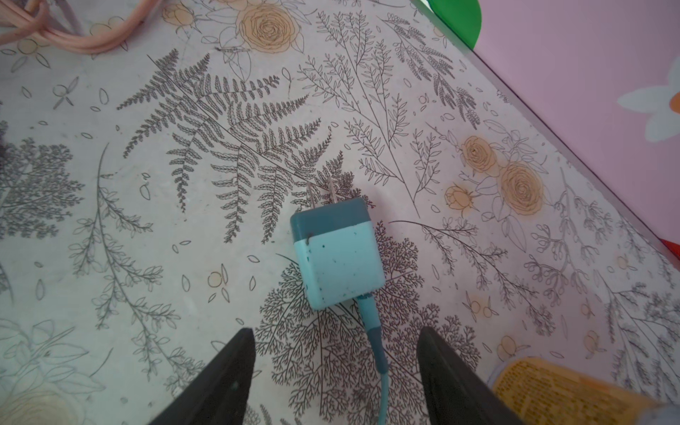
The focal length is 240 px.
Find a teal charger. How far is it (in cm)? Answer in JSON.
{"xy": [334, 235], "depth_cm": 11.8}
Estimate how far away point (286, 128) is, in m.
0.155
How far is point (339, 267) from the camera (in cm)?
11.6
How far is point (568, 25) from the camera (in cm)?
17.7
